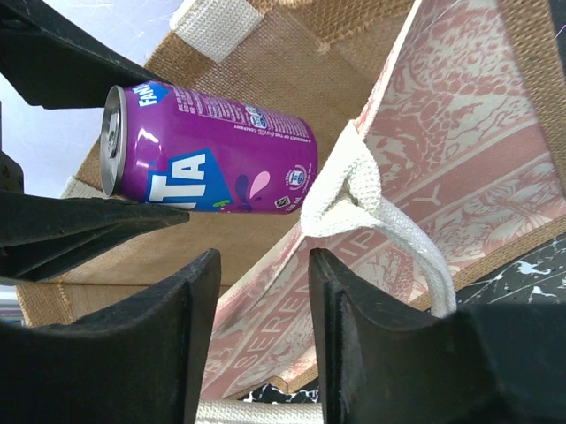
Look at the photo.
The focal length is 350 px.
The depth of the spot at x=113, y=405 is six centimetres.
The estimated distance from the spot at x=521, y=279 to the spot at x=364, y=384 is twenty-seven centimetres.
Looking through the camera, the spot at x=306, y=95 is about twenty-five centimetres away.
